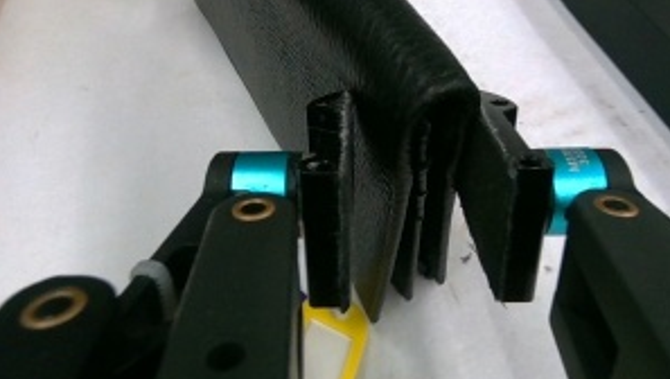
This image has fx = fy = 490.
the yellow tag at <335, 364> behind the wallet at <328, 14> (depth) = 1.6 in
lens-to-point <350, 100> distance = 4.0 in
point <542, 267> range from camera = 6.3 in
point <109, 118> z distance from camera = 8.1 in
estimated 3D distance, the yellow tag at <335, 364> to the wallet at <328, 14> = 3.8 in
point <395, 305> vs point <384, 104> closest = point <384, 104>
